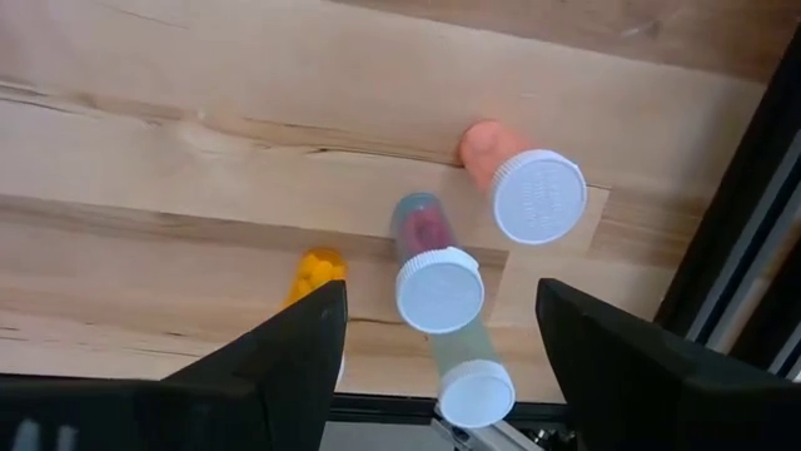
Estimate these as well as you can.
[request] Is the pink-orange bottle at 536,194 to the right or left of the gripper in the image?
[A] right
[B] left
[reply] A
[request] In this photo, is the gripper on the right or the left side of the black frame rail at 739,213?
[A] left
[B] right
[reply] A
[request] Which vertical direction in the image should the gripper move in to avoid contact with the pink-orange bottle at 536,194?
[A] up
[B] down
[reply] B
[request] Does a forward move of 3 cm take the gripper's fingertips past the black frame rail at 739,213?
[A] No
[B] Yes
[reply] A
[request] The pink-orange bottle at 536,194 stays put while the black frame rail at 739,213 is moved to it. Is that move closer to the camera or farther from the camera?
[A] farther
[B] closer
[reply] B
